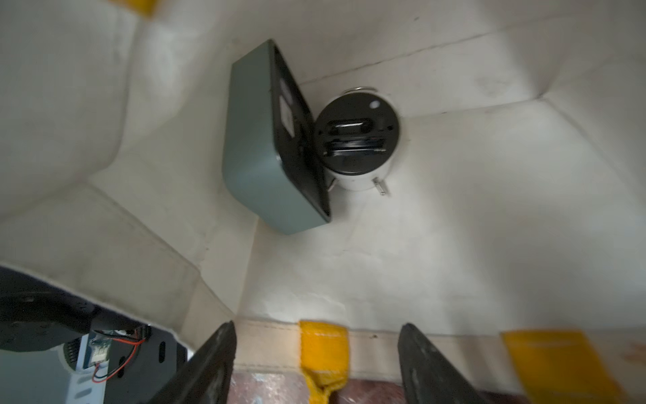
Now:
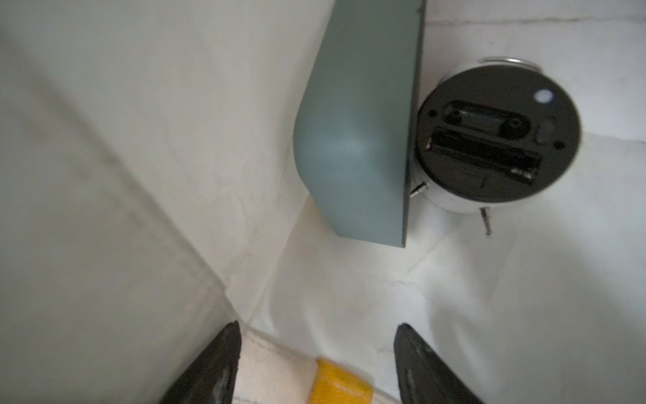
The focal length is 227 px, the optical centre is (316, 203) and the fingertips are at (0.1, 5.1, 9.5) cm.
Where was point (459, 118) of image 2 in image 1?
[336, 130]
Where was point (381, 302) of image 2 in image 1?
[334, 269]
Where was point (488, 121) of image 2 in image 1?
[352, 127]
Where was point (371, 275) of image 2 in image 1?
[323, 253]
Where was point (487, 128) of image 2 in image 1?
[354, 131]
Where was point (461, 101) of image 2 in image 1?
[333, 120]
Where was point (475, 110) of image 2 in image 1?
[343, 123]
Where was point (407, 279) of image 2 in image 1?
[348, 247]
